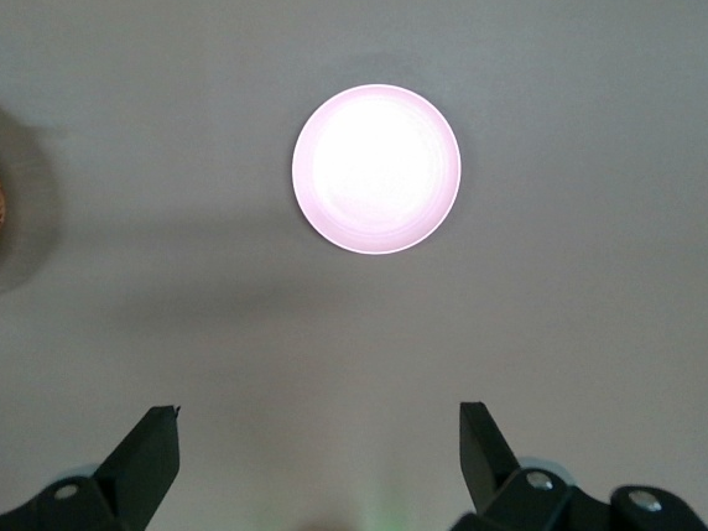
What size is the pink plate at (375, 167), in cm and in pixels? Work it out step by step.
Physical span ≈ 19.9 cm
Opposite edges: (376, 84), (376, 254)
Span in pixels = 254 − 84 = 170 px
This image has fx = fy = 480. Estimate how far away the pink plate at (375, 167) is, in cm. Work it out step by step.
Distance = focal length × physical span / span in pixels = 480 × 19.9 / 170 = 56.2 cm
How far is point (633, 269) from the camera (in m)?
0.620
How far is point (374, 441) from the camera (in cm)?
65.3
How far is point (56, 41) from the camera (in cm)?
54.1
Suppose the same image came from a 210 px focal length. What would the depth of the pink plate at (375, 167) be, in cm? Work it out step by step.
Distance = focal length × physical span / span in pixels = 210 × 19.9 / 170 = 24.6 cm
